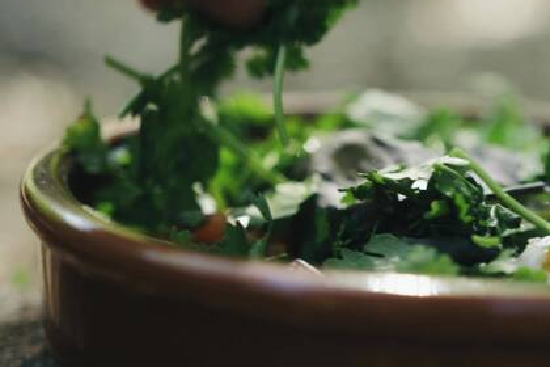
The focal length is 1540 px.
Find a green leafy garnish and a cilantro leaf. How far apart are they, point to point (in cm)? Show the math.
Green leafy garnish: at (434, 209), depth ≈ 29.9 cm
Cilantro leaf: at (394, 257), depth ≈ 28.7 cm
Gap in the image plane ≈ 1.1 cm
Depth gap = 29.9 - 28.7 = 1.2 cm
Distance = √(gap in the image plane² + depth gap²) = √(1.1² + 1.2²) = 1.6 cm
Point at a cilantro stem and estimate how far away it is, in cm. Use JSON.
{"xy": [531, 214], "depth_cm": 30.6}
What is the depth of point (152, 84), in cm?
35.8
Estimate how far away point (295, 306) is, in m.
0.25
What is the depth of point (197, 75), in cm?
36.8
